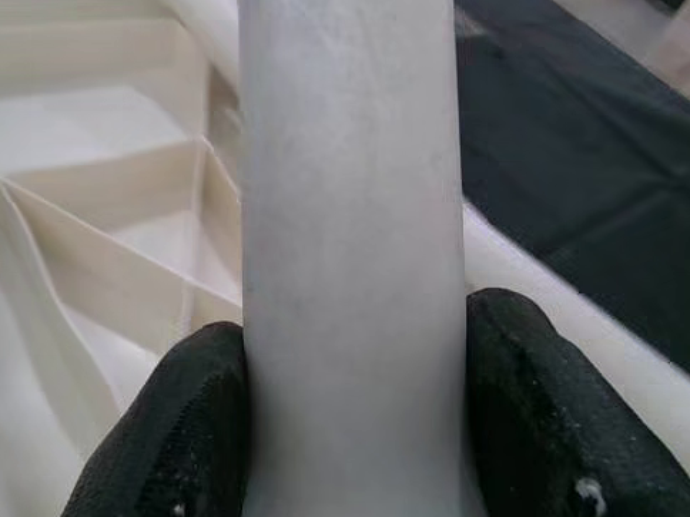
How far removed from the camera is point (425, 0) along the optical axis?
0.273 feet

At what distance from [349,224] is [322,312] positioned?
1.2cm

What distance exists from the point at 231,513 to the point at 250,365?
2.0cm

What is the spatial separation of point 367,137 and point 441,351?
3.1 cm

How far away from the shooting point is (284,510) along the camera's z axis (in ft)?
0.259

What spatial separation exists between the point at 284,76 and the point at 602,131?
52.1 cm

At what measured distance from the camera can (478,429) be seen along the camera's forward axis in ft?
0.269

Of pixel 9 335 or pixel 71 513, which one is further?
pixel 9 335

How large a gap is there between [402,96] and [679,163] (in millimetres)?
563

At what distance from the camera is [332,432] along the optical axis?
77 millimetres

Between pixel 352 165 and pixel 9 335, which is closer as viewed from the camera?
pixel 352 165

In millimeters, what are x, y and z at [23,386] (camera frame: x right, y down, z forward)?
(-106, 42, 182)

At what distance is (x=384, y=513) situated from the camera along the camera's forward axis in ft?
0.249

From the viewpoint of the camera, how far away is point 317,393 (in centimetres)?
7.8

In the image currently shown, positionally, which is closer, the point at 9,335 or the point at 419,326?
the point at 419,326

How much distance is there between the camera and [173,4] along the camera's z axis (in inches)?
12.64

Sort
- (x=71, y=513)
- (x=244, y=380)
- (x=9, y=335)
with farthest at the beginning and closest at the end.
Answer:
1. (x=9, y=335)
2. (x=244, y=380)
3. (x=71, y=513)

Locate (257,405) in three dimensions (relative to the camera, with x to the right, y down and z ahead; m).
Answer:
(-0.013, 0.021, 0.083)

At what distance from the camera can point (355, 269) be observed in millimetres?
78

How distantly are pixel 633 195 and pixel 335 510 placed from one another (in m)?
0.475

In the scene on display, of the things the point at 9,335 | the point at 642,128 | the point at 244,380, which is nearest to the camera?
the point at 244,380

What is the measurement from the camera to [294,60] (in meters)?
0.080

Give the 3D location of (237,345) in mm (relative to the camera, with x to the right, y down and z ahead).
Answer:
(-16, 13, 84)
